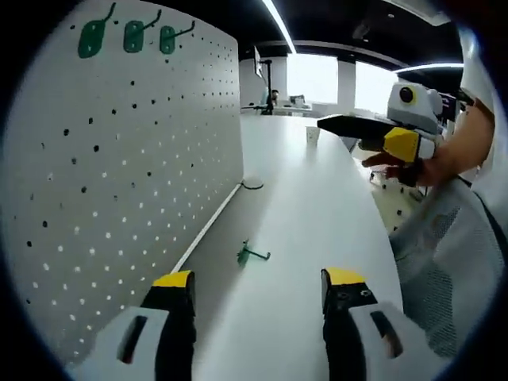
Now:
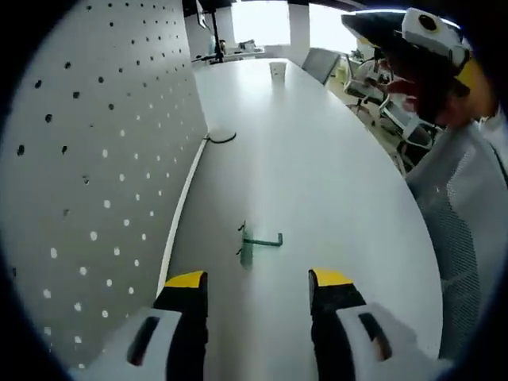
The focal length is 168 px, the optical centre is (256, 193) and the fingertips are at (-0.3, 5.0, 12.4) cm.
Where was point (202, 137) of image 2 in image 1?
[236, 181]
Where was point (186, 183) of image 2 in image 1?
[211, 219]
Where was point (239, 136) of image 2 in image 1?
[266, 186]
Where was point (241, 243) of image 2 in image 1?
[242, 251]
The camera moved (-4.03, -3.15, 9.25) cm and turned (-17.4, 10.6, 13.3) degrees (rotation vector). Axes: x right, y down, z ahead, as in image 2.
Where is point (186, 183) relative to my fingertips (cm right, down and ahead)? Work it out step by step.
Match in image 1: (211, 219)
Lens distortion: small
Corrected for the turn = (211, 219) rotated by (17.4, -10.6, -13.3) degrees = (178, 182)
Disparity in x = 178 - 186 = -8 px, too small to triangulate
Estimated depth: about 22.3 cm
Right of the camera: about -9.8 cm
Down from the camera: about -1.4 cm
From the fingertips = (right, down, depth) - fingertips = (-9.8, -1.4, 22.3) - (-0.3, 5.0, 12.4) = (-9.5, -6.4, 9.9) cm
Would closing now pinch that exact spot? no
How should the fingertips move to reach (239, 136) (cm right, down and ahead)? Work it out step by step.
Match in image 1: (266, 186)
Lens distortion: small
Corrected for the turn = (266, 186) rotated by (17.4, -10.6, -13.3) degrees = (226, 134)
Disparity in x = 226 - 239 = -13 px
Pixels from centre = 226 - 256 = -30 px
Depth = (focal length * move right - pixels from centre * move ahead) / disparity = (168 * (-4.03) - (-30) * 9.25) / (-13) = (-677.04 - (-277.5)) / (-13) = -399.54 / (-13) = 30.7 cm
Right of the camera: about -3.3 cm
Down from the camera: about -10.8 cm
From the fingertips = (right, down, depth) - fingertips = (-3.3, -10.8, 30.7) - (-0.3, 5.0, 12.4) = (-3.0, -15.8, 18.3) cm
Would closing now pinch that exact spot? no
